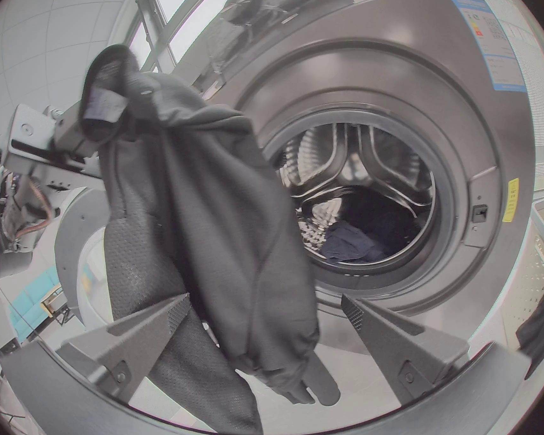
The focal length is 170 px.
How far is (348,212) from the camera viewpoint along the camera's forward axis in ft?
1.68

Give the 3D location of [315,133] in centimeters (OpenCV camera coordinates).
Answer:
(13.2, -24.7, 44.9)

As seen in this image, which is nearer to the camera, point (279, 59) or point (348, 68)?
point (348, 68)

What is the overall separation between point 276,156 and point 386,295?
0.988 feet

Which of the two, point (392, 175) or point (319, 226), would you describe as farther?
point (319, 226)

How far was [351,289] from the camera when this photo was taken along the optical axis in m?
0.28

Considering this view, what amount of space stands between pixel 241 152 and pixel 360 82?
14.9cm

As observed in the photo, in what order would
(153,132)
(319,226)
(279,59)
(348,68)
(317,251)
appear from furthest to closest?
(319,226) > (317,251) > (279,59) > (348,68) > (153,132)

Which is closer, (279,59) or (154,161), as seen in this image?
(154,161)

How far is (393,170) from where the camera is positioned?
1.249ft

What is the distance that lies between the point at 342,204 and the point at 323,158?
15.9cm

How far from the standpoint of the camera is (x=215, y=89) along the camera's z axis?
199mm

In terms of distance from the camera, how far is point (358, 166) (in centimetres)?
41.5

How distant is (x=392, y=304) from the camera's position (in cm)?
24.4

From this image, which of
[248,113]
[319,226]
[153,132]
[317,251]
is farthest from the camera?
[319,226]

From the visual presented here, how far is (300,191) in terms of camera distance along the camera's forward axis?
1.908 feet

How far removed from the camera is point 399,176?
383 millimetres

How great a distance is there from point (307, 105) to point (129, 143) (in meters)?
0.18

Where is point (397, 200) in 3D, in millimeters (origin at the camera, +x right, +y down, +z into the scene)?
(362, -47, 413)

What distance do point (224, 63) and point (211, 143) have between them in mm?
182

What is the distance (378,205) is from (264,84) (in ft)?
1.46

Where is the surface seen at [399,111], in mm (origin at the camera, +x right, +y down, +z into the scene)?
(133, -106, 125)

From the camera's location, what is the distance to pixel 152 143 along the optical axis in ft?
0.29
